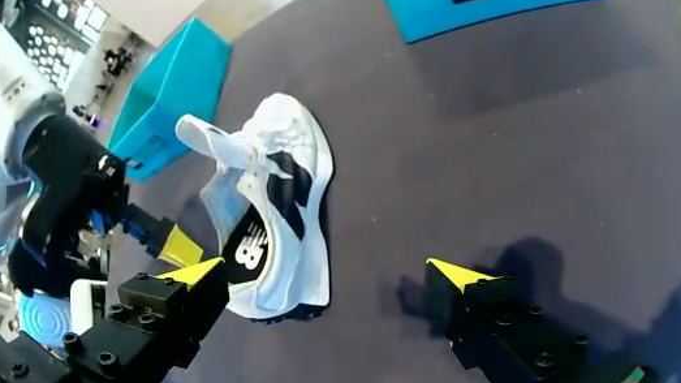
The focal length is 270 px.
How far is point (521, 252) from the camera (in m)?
0.192
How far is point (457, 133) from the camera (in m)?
0.267
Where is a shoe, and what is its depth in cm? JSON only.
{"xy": [263, 196], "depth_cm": 24.6}
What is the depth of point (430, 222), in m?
0.250
